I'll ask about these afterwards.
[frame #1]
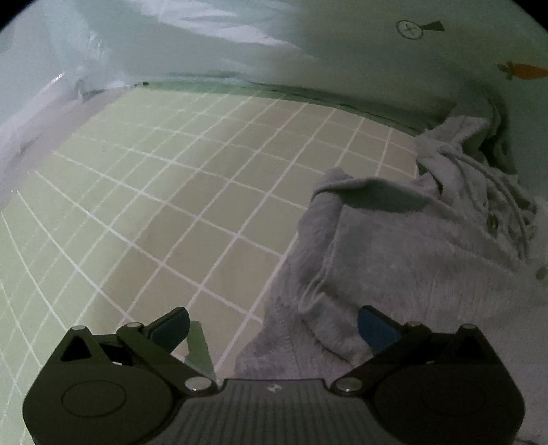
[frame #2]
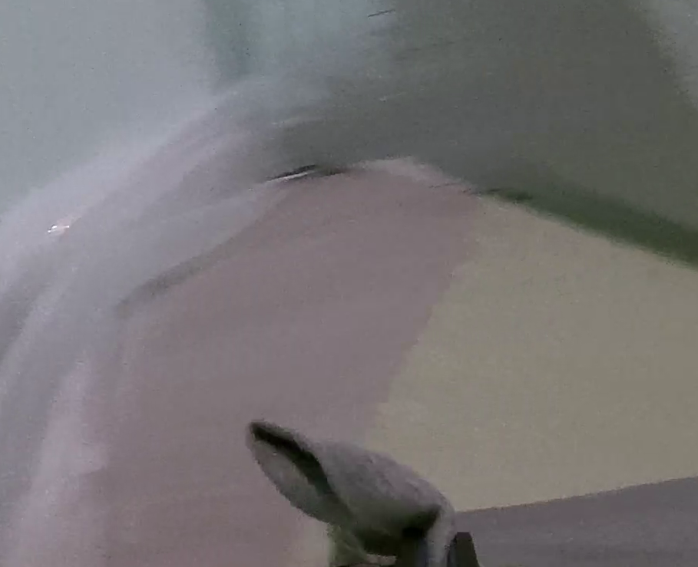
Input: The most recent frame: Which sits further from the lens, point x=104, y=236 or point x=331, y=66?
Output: Point x=331, y=66 is further away.
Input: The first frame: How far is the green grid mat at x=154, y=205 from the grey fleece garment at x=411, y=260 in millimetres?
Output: ~213 mm
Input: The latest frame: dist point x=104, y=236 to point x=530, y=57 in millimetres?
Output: It comes to 345 mm.
